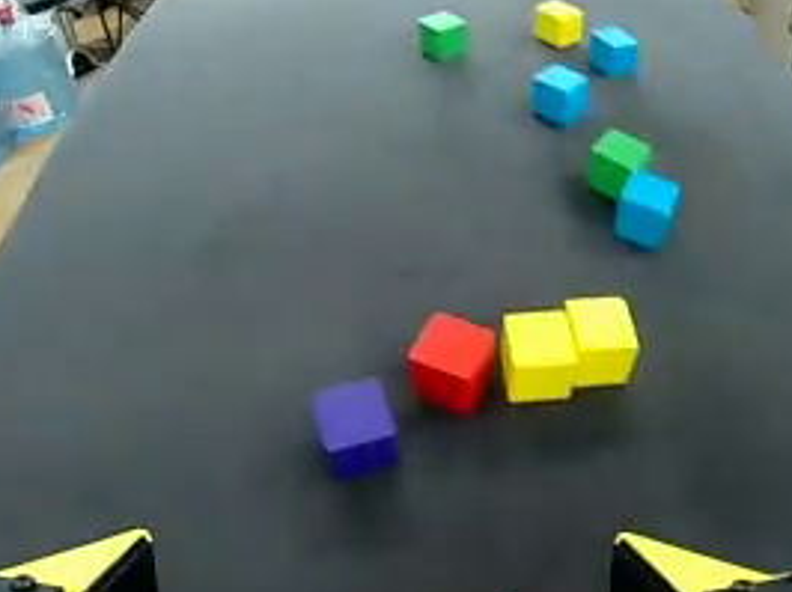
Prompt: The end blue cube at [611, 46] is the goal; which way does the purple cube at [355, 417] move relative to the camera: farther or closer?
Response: farther

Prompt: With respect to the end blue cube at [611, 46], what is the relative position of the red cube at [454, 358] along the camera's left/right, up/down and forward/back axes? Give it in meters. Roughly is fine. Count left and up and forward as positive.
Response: (0.15, -0.24, -0.17)

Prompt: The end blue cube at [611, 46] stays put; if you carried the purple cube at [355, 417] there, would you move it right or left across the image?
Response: right

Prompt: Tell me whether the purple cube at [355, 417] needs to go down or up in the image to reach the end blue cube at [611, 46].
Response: up

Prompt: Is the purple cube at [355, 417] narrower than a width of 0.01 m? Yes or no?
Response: No.

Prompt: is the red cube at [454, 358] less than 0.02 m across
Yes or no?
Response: No.

